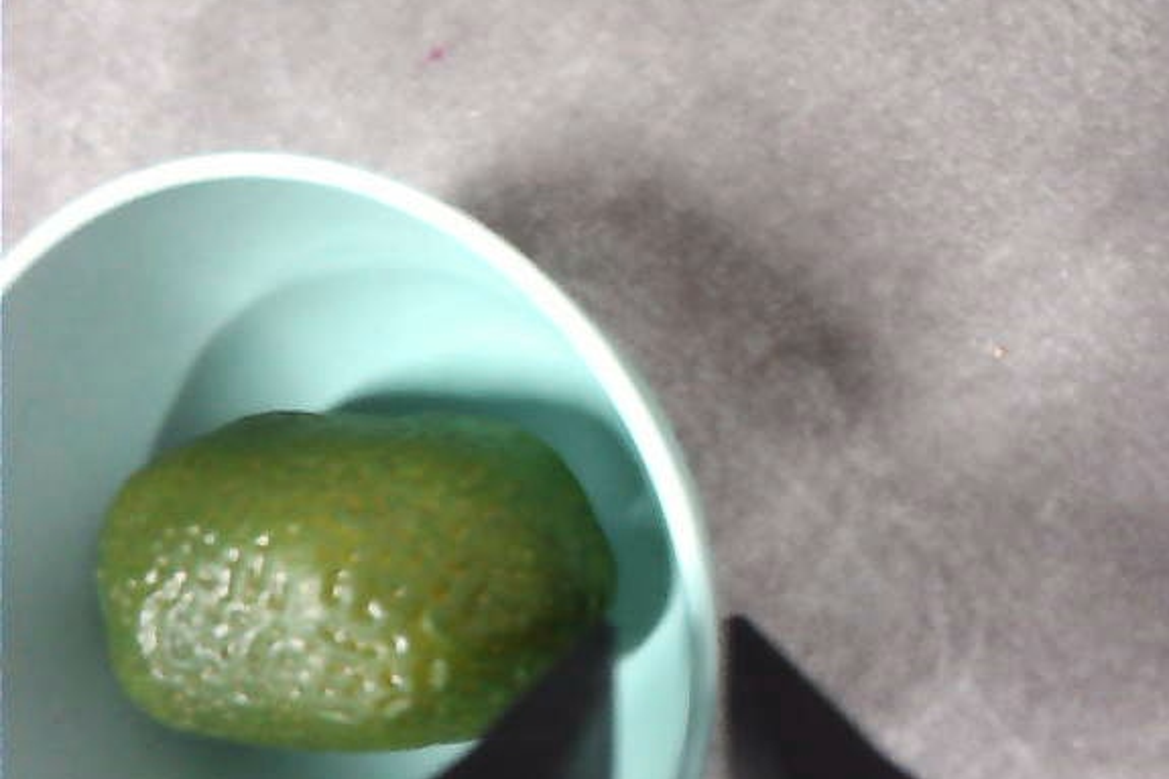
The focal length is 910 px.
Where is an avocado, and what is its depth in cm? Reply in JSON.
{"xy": [328, 582], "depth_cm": 11.8}
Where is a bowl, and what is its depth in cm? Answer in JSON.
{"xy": [210, 289], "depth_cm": 14.0}
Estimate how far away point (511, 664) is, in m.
0.124
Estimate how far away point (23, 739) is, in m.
0.138
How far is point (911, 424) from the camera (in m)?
0.150
